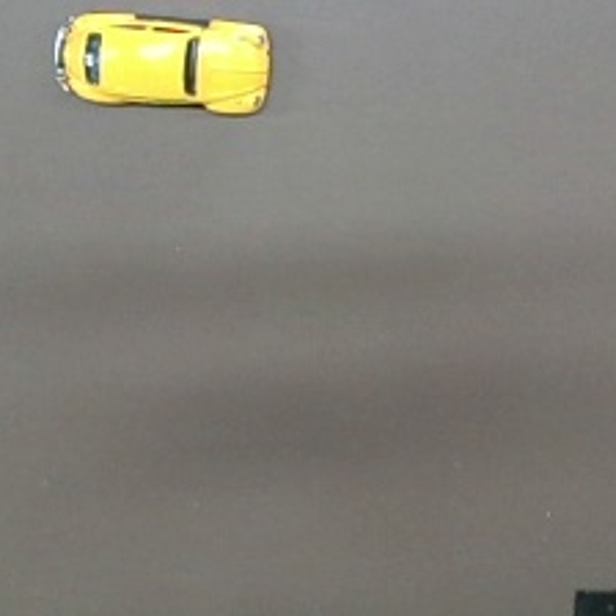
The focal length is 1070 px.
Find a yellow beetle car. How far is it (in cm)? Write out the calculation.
Location: (111, 59)
Endpoints: (55, 55), (269, 70)
Size in pixels = √((269 - 55)² + (70 - 55)²) = 215 px
True size ≈ 11.1 cm
Depth = focal length · true size / size in pixels = 1070 · 11.1 / 215 = 55.2 cm
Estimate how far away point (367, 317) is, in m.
0.597
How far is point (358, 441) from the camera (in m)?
0.611
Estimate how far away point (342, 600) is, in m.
0.629
